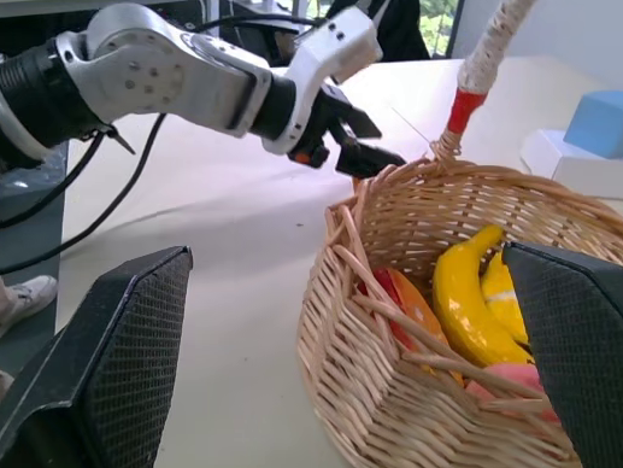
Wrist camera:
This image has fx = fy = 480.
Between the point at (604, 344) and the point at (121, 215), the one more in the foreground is the point at (604, 344).
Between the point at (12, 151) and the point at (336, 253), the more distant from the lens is the point at (12, 151).
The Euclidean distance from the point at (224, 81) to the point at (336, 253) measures 6.2 inches.
